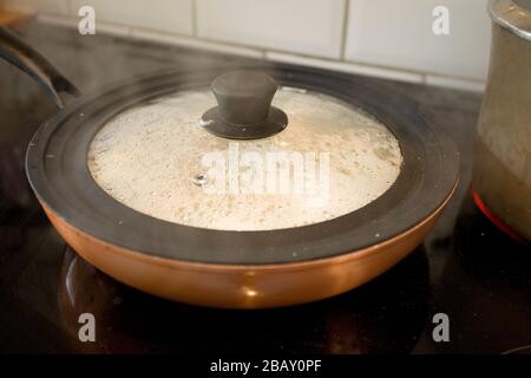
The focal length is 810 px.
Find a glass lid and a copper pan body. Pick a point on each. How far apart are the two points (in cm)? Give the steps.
Glass lid: at (244, 157), depth ≈ 55.8 cm
Copper pan body: at (243, 277), depth ≈ 47.6 cm
Gap across the image ≈ 7.3 cm
Depth gap = 55.8 - 47.6 = 8.2 cm
Distance = √(gap across the image² + depth gap²) = √(7.3² + 8.2²) = 11.0 cm
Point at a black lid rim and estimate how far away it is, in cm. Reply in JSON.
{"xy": [224, 246], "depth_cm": 48.7}
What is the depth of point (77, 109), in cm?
61.0
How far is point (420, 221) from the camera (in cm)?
49.9
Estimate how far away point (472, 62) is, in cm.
76.7
